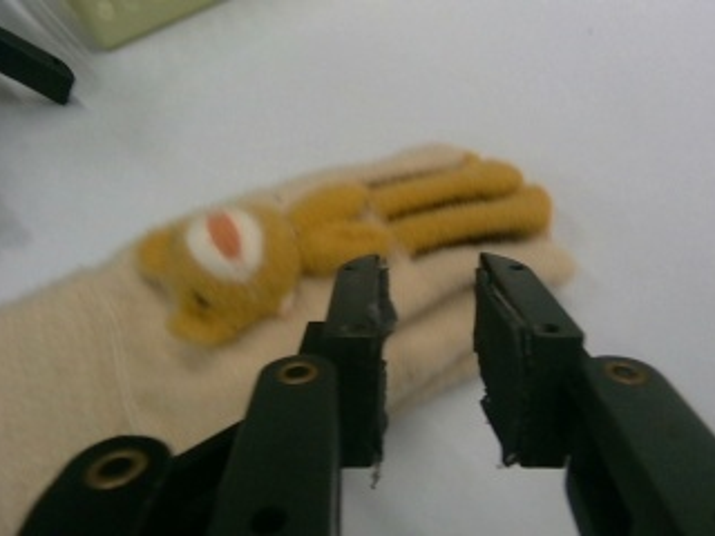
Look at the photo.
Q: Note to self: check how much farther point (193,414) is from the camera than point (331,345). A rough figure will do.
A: Behind point (331,345), at a greater camera distance, sits point (193,414), by 9 cm.
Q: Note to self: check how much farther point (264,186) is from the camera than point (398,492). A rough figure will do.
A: Behind point (398,492), at a greater camera distance, sits point (264,186), by 8 cm.
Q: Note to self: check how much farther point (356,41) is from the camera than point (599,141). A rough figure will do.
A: Behind point (599,141), at a greater camera distance, sits point (356,41), by 6 cm.
